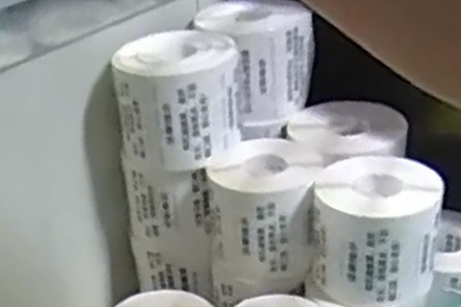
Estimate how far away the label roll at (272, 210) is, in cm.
46.6
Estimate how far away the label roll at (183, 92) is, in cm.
46.6
